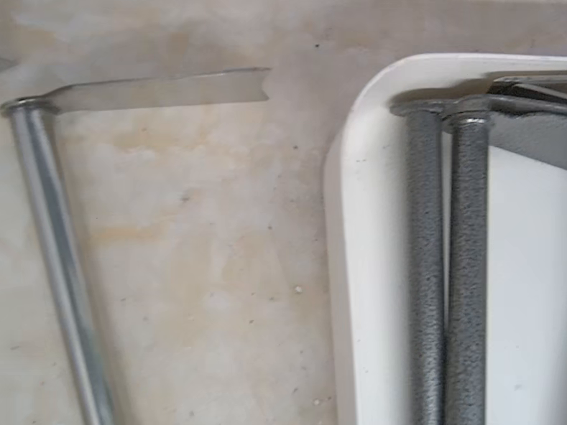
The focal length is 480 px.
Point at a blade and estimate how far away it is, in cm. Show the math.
Pixel: (233, 86)
Endpoints: (47, 97), (262, 84)
Size in pixels = sqrt((262 - 47)**2 + (97 - 84)**2) = 215 px
Physical size ~ 12.0 cm
Depth = focal length * physical size / size in pixels = 480 * 12.0 / 215 = 26.8 cm
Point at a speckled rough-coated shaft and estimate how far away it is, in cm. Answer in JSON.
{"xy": [467, 308], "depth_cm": 25.2}
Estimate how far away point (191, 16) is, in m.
0.295
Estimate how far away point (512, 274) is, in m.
0.317
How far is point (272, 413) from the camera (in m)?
0.282
